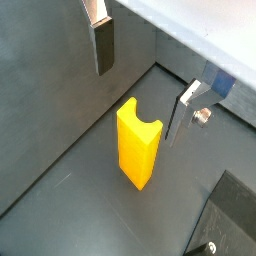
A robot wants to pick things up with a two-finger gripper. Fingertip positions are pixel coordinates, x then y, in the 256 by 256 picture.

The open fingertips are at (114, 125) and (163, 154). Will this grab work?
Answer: Yes

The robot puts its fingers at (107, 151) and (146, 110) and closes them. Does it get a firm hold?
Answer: Yes

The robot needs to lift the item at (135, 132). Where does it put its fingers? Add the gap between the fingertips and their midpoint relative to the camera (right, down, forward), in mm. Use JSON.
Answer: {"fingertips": [[108, 137], [166, 139]], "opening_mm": 74, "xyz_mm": [16, 9, 200]}

